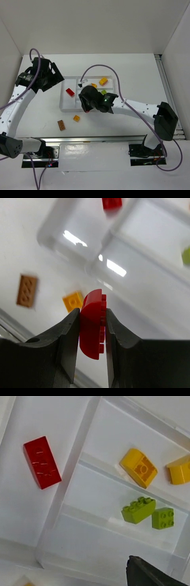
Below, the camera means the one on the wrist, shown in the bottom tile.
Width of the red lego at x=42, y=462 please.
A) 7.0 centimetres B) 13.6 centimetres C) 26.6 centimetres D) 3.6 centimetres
D)
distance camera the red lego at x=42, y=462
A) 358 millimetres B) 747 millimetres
A)
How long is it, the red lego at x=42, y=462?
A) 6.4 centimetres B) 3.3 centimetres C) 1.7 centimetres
A)
